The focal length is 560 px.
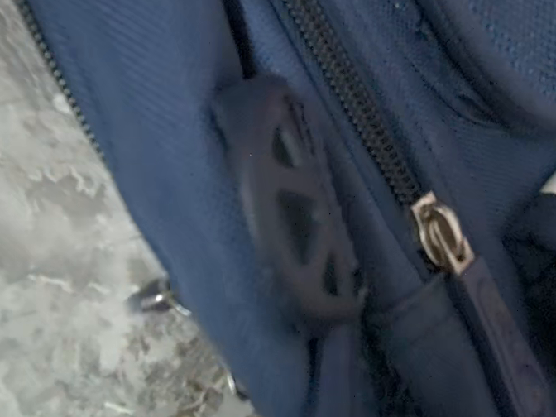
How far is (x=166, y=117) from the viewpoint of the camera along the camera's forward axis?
0.08 metres

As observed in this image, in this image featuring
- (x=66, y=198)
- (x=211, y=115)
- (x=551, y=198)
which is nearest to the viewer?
(x=211, y=115)

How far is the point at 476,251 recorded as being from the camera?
0.11m

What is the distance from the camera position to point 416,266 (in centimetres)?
9.8

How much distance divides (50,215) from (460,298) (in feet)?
0.31

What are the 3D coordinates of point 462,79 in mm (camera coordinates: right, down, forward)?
(37, -25, 107)

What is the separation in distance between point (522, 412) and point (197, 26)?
82 mm

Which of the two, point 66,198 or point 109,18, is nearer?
point 109,18

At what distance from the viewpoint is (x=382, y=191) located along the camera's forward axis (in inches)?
3.86

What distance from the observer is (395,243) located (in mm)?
97

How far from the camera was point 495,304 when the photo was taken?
0.10 metres

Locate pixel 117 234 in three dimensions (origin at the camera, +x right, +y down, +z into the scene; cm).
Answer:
(-3.8, 0.5, 14.0)

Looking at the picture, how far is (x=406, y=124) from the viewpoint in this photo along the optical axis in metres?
0.10

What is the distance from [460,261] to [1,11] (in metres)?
0.12

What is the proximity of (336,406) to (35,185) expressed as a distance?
0.09 meters

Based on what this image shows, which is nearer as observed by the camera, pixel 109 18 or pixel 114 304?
pixel 109 18

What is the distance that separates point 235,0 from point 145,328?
7.8 cm

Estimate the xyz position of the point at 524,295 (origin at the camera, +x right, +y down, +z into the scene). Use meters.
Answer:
(0.051, 0.017, 0.112)

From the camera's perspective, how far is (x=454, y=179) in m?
0.10

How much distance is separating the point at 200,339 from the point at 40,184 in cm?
5.1

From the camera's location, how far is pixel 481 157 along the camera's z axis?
112mm

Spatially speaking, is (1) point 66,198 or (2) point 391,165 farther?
(1) point 66,198

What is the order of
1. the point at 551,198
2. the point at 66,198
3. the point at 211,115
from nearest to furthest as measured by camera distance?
the point at 211,115 < the point at 551,198 < the point at 66,198
